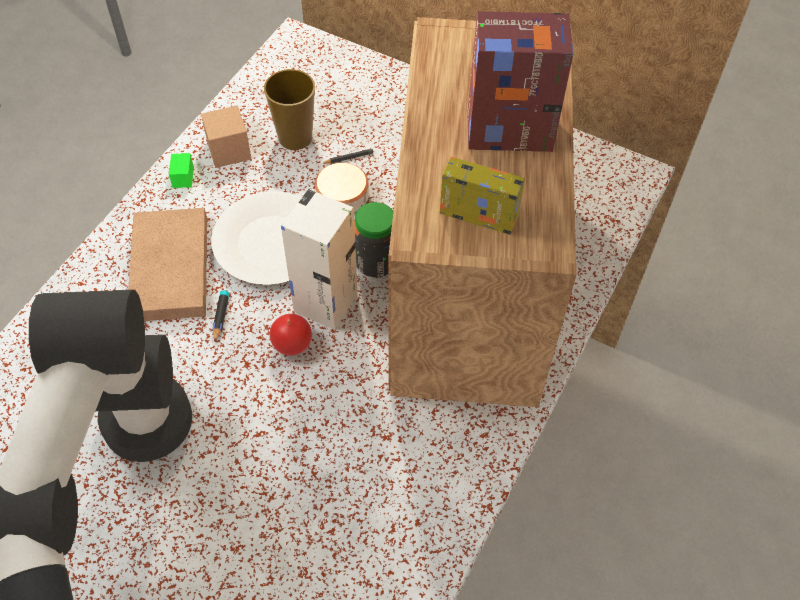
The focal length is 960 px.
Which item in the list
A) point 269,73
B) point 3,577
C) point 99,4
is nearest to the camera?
point 3,577

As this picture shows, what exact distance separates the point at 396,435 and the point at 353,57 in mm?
744

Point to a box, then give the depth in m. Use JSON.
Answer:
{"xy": [226, 136], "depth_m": 1.518}

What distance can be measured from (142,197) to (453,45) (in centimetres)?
57.7

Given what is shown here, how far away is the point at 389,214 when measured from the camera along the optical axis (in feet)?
4.518

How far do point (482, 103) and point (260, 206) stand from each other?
52.3 centimetres

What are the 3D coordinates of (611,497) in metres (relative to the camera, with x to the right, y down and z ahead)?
(0.435, 0.406, 1.974)

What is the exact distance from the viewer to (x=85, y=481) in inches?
49.88

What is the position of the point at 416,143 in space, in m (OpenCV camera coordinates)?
(0.020, -0.191, 1.171)

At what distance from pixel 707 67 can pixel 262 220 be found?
729mm

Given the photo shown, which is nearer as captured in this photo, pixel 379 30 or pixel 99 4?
pixel 379 30

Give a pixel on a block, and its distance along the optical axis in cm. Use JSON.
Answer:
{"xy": [181, 170], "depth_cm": 152.0}

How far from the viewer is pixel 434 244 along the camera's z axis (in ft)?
3.564

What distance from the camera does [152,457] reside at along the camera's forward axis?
4.175ft

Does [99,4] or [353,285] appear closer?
[353,285]

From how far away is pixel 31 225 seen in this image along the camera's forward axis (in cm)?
234.5

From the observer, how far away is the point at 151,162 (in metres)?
2.461

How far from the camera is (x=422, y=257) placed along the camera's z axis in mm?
1076

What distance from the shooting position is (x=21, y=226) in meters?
2.343
